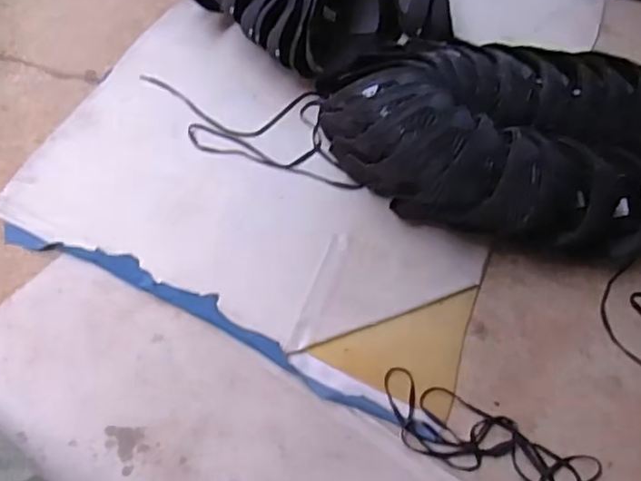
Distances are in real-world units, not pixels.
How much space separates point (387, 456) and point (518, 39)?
90.2 centimetres

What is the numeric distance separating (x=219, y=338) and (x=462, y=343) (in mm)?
350

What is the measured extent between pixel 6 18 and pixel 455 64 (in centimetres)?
93.7

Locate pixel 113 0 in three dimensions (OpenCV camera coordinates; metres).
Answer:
(-0.437, -0.505, 1.370)

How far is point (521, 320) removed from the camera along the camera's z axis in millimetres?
952

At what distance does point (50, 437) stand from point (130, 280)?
0.789 feet

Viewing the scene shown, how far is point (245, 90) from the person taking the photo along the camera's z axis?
1.179 meters

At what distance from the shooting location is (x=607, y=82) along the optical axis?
1.045 m

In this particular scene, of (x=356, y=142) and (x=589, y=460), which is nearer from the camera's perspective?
(x=589, y=460)

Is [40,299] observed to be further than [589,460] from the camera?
Yes

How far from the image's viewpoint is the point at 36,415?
2.767ft

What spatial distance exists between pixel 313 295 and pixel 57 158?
20.23 inches

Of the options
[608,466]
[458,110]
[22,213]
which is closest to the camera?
[608,466]

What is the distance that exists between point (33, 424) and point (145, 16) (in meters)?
0.857

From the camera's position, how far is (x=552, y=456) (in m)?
0.822

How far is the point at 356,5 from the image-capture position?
1.219 metres

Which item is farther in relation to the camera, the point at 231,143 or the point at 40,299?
the point at 231,143

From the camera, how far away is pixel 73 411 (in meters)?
0.844

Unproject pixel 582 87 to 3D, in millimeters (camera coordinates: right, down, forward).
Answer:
(430, -250, 1050)

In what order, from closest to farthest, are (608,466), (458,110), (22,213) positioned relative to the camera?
(608,466) < (458,110) < (22,213)

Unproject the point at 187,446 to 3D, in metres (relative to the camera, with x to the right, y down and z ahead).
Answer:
(-0.171, 0.266, 0.815)

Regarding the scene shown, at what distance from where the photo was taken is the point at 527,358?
91.8 cm

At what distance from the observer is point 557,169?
3.038ft
